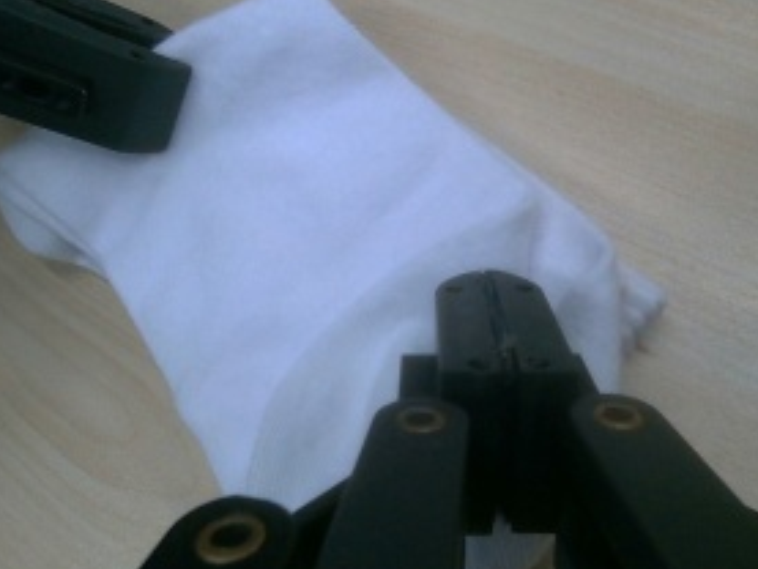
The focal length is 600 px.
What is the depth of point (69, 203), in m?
0.150
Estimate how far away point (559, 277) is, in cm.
9.8
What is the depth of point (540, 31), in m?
0.142
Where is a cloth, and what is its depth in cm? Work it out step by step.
Position in the image: (302, 242)
Opposite edges: (171, 382), (475, 135)
Size in pixels = √((475 - 171)² + (382 - 135)²) = 392 px
Physical size ≈ 7.7 cm
Depth = focal length · physical size / size in pixels = 600 · 7.7 / 392 = 11.8 cm
